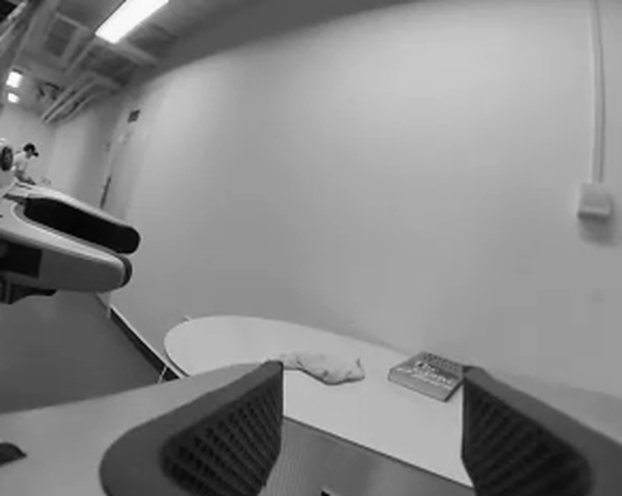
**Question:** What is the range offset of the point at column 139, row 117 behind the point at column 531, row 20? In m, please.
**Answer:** 2.01 metres

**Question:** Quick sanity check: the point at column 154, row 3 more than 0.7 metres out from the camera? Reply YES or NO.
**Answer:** YES

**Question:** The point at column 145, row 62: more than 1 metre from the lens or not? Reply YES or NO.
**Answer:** YES

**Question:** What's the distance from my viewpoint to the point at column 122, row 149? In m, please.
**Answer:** 2.95 metres

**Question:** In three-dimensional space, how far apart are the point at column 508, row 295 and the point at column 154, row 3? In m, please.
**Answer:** 2.42 metres

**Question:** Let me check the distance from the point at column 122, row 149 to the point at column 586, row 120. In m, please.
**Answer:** 3.55 metres

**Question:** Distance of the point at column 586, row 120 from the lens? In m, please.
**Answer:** 0.68 metres

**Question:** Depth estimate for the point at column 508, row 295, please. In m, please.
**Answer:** 0.81 metres

